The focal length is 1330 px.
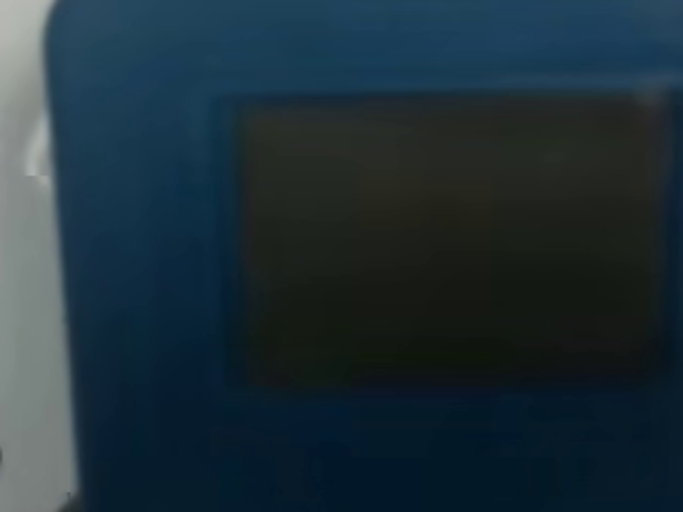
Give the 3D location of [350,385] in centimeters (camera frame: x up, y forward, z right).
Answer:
(-0.9, 8.7, 0.1)

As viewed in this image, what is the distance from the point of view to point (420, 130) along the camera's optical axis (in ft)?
0.276

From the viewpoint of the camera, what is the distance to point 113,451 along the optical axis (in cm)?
8.8

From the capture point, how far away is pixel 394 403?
8.7 cm

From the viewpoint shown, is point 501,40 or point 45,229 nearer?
point 501,40

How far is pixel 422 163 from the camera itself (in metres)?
0.085

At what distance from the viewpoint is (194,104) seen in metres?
0.084

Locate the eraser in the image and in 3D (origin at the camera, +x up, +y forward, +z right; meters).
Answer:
(451, 414), at (-0.010, 0.087, 0.007)

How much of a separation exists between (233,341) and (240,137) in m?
0.013

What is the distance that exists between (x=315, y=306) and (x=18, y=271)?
0.237ft

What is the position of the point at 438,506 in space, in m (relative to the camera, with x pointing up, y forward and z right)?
(-0.017, 0.088, 0.006)

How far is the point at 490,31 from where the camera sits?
0.272ft

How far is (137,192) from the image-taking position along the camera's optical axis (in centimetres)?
8.5

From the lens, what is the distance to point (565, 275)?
8.6 centimetres

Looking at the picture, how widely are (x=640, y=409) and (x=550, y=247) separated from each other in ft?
0.041

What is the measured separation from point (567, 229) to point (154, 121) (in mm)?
27

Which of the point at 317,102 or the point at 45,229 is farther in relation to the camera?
the point at 45,229
